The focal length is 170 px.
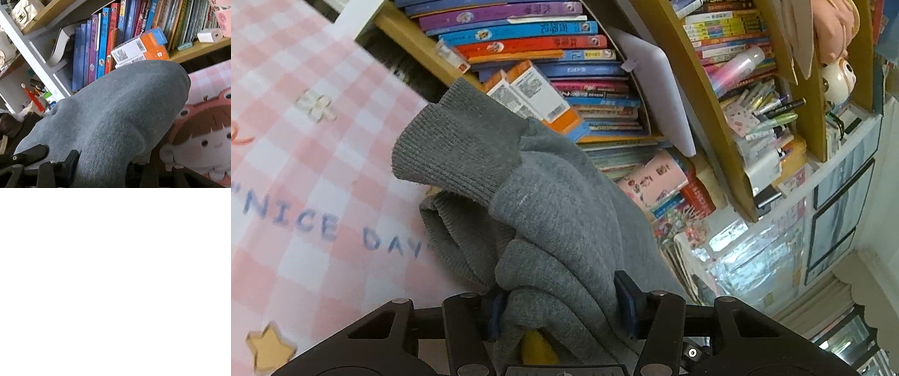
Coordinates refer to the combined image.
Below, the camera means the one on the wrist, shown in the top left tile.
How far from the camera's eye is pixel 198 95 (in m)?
0.300

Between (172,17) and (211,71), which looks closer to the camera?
(211,71)

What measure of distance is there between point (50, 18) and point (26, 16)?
9.0 cm

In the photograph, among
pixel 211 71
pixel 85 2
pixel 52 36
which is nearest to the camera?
pixel 211 71

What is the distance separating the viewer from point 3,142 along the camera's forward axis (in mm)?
555

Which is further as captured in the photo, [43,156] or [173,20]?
[173,20]

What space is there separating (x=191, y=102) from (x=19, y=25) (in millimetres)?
529

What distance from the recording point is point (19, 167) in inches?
2.92

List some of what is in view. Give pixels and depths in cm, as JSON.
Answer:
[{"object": "cartoon girl", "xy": [219, 140], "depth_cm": 19.3}]

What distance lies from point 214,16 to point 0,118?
81.8 centimetres

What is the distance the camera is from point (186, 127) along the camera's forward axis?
0.251 m

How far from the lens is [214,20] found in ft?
1.223

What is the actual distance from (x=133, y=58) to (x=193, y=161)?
31.4 cm

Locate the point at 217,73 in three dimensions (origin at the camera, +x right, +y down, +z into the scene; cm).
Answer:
(21.9, -5.0, 32.2)

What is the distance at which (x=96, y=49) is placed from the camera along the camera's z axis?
524 millimetres

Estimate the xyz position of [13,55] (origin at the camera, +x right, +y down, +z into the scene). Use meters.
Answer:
(-0.377, -0.155, 0.557)

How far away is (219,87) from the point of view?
282 millimetres

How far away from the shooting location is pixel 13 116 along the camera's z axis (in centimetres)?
62.0
